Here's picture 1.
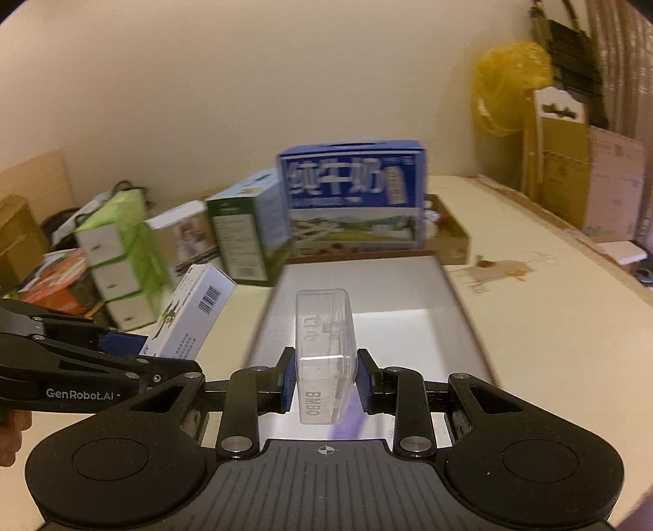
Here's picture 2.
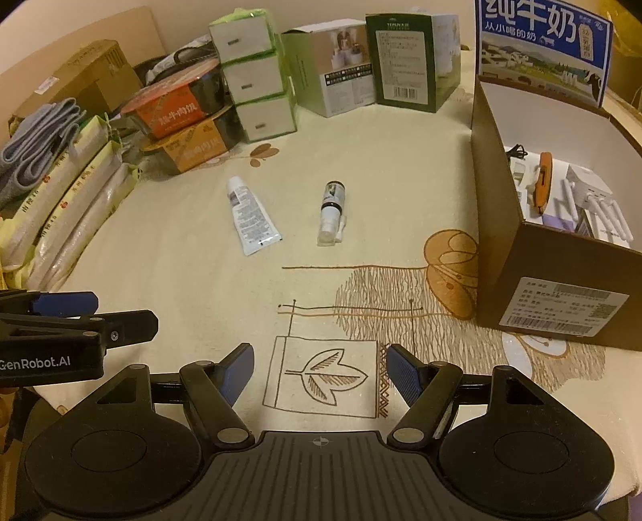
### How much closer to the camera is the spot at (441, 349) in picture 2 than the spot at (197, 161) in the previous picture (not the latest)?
91.0cm

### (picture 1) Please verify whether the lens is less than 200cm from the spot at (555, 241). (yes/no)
Yes

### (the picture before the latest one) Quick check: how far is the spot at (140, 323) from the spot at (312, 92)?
103.0cm

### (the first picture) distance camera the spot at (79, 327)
15.5cm

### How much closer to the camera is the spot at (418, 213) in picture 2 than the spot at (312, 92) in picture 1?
72.0cm

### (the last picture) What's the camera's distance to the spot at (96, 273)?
37.8cm

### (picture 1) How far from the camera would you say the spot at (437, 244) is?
62.4cm

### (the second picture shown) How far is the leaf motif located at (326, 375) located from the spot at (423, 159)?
32.7cm

